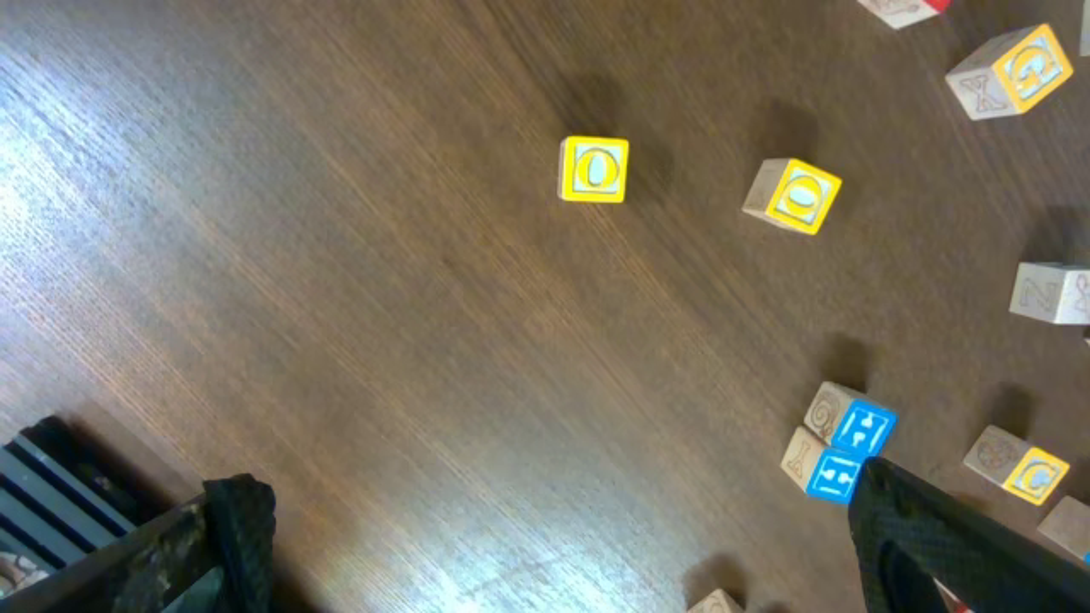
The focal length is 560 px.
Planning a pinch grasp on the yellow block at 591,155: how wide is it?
~0.03 m
